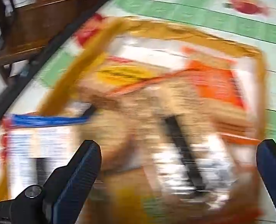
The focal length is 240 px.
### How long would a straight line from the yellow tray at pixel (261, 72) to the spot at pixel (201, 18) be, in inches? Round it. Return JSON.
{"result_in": 7}

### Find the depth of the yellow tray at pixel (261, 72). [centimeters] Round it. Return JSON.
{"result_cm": 22}

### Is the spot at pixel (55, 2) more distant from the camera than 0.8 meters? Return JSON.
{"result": true}

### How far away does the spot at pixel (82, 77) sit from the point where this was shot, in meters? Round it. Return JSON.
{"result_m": 0.23}

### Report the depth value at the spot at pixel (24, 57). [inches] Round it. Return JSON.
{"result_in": 30}

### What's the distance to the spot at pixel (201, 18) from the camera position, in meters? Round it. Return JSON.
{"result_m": 0.34}

